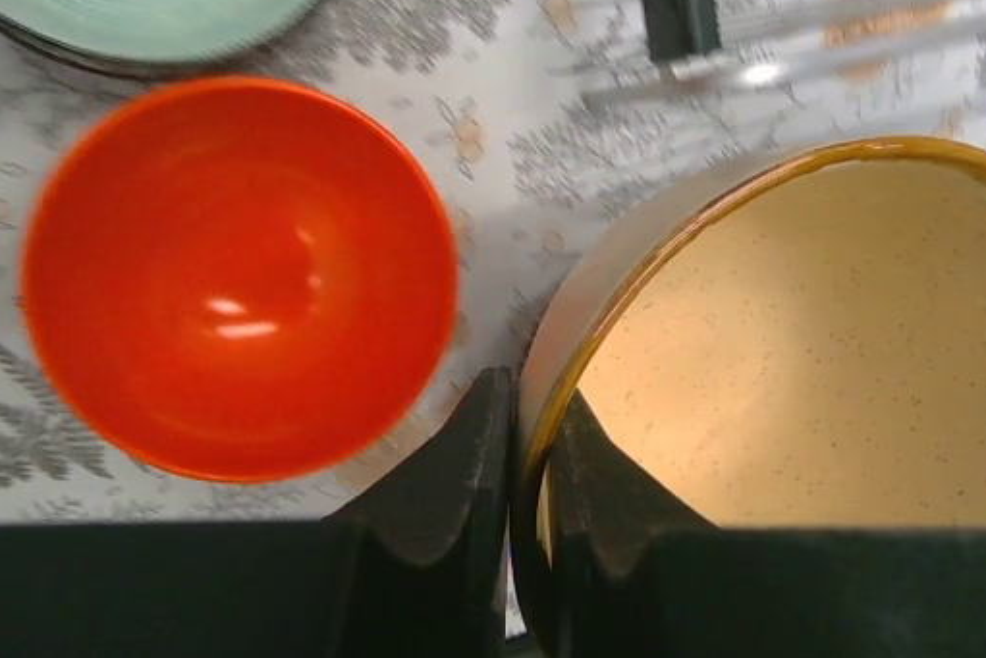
- the orange bowl at (240,280) width: 4.4 in
- direct distance the speckled beige bowl at (832,334)–the orange bowl at (240,280): 6.6 in
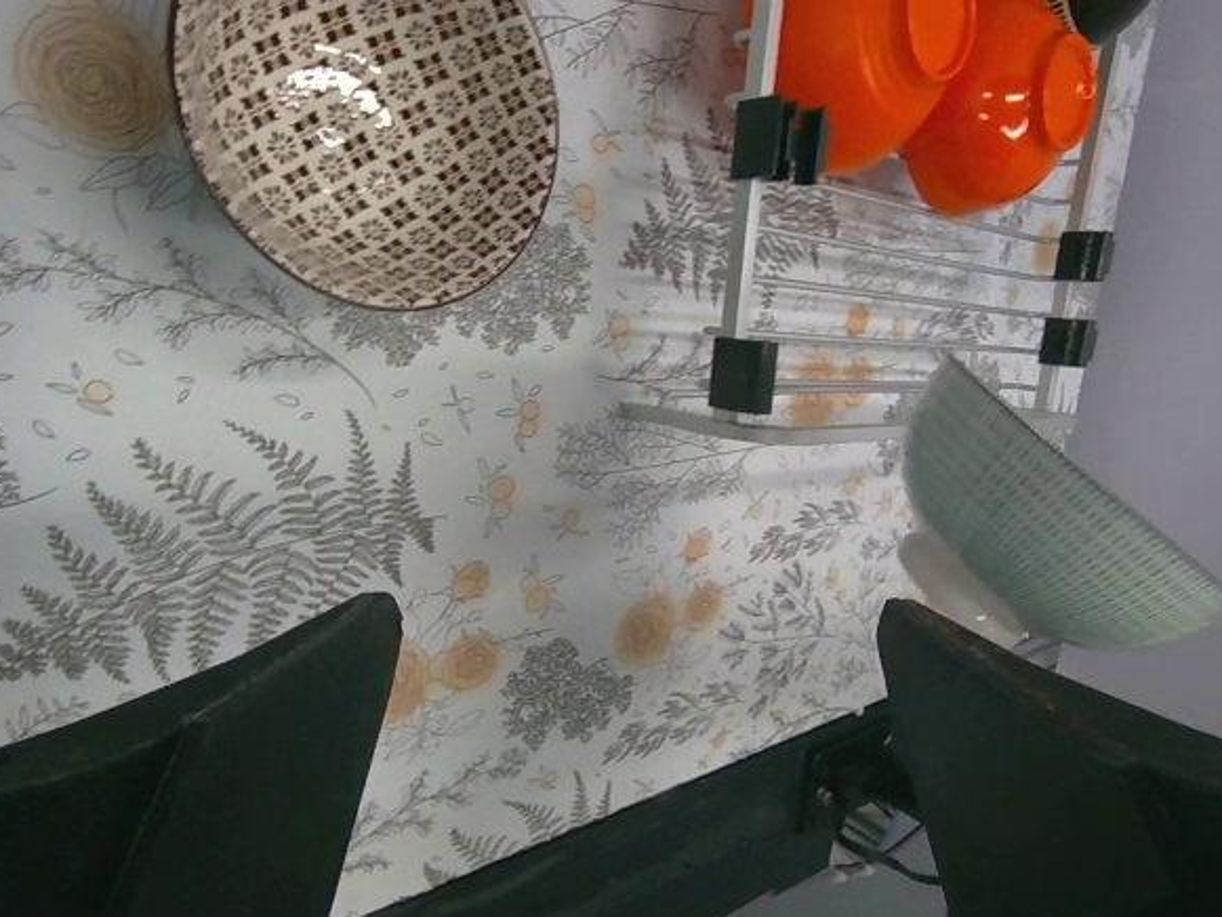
- direct distance the dish rack at (760,390)–the white patterned bowl at (1084,568): 5.9 in
